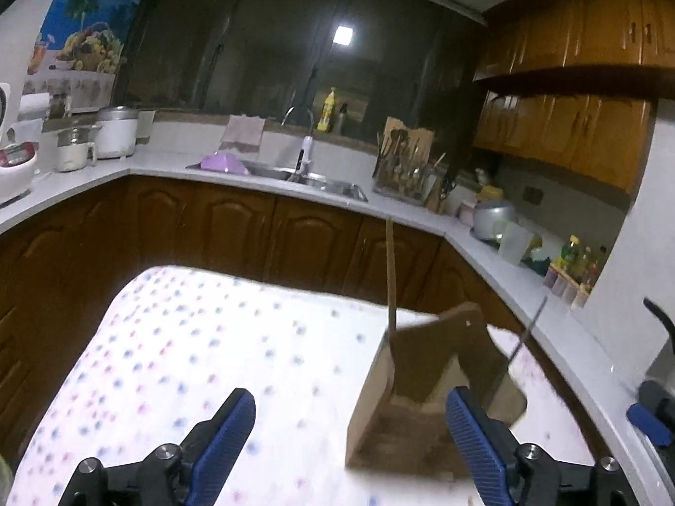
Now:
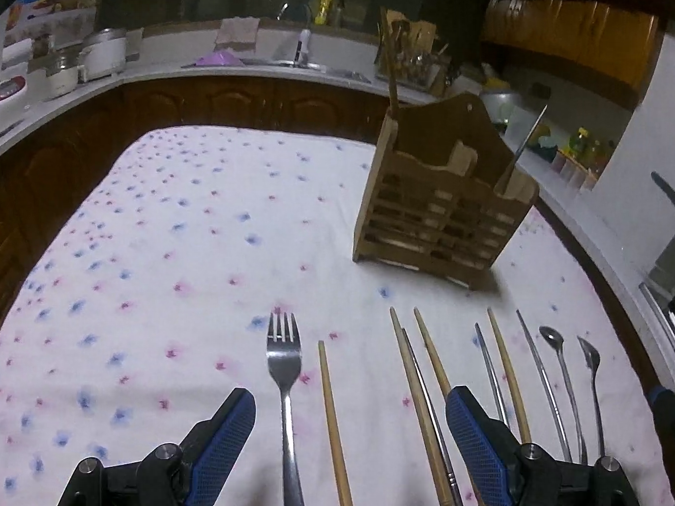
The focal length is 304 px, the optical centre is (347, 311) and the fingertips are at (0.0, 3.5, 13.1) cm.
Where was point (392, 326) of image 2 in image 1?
out of view
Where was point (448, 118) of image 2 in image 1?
[445, 332]
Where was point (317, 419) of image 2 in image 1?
out of view
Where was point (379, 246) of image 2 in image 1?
[370, 457]
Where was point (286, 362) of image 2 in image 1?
out of view
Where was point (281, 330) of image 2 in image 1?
out of view
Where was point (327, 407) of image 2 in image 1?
out of view
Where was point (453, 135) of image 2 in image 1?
[448, 348]
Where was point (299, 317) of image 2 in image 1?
out of view
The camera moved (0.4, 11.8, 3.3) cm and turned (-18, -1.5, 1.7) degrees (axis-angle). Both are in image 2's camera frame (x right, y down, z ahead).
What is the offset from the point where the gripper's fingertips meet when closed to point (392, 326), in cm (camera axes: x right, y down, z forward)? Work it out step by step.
In image 1: out of view, so can't triangulate
Depth by eye ≈ 25.1 cm
Right of the camera = (x - centre x) · depth / focal length = (392 - 347) · 25.1 / 304 = 3.7 cm
Down from the camera = (y - centre y) · depth / focal length = (326 - 311) · 25.1 / 304 = 1.2 cm
From the fingertips = (right, down, depth) - fingertips = (3.7, 1.2, 25.1) - (0.0, 3.5, 13.1) = (3.7, -2.3, 12.0) cm
Between the fingers? no
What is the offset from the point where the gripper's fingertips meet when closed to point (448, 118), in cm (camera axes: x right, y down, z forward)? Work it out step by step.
In image 1: (445, 332)
Lens distortion: too large to triangulate
Depth by eye ≈ 23.5 cm
Right of the camera ≈ 9.6 cm
Down from the camera ≈ -18.3 cm
From the fingertips = (right, down, depth) - fingertips = (9.6, -18.3, 23.5) - (0.0, 3.5, 13.1) = (9.6, -21.8, 10.4) cm
Between the fingers? no
